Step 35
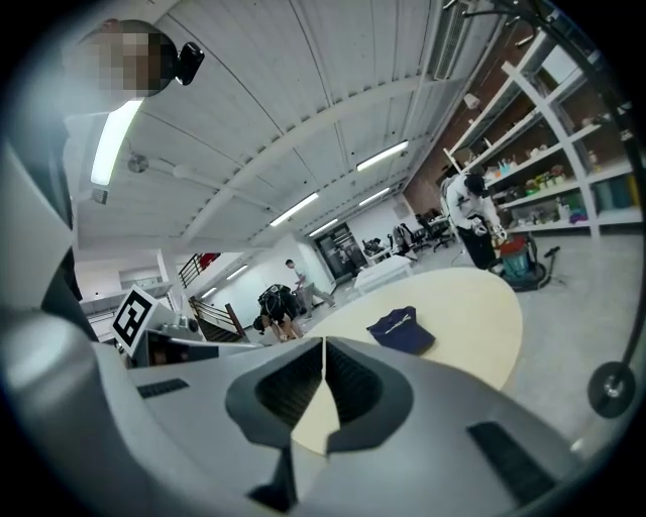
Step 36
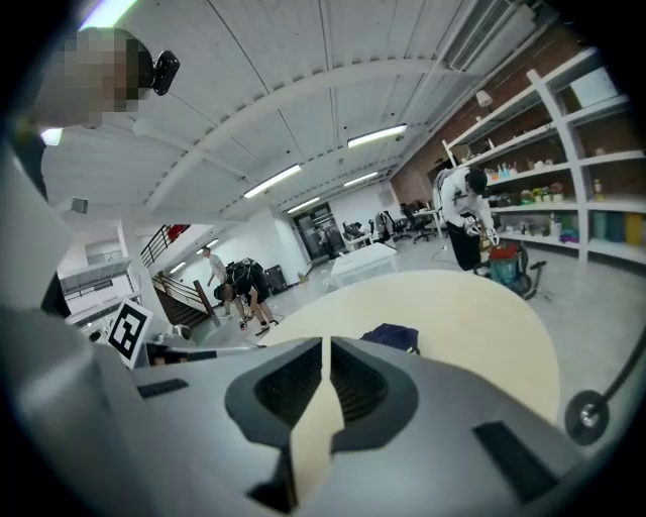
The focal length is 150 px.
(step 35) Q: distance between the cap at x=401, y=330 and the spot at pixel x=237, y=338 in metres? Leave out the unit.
5.57
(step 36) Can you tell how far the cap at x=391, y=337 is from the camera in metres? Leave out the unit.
0.33
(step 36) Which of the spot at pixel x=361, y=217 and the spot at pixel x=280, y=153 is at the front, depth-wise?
spot at pixel x=280, y=153
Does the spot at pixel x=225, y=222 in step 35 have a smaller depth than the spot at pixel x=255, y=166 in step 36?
No
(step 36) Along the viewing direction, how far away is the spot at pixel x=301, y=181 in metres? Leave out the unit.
4.04
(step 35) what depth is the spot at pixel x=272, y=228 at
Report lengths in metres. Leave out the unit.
4.30
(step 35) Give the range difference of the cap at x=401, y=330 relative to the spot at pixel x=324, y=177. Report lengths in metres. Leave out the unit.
-2.89
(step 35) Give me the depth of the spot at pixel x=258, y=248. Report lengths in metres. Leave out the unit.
4.46
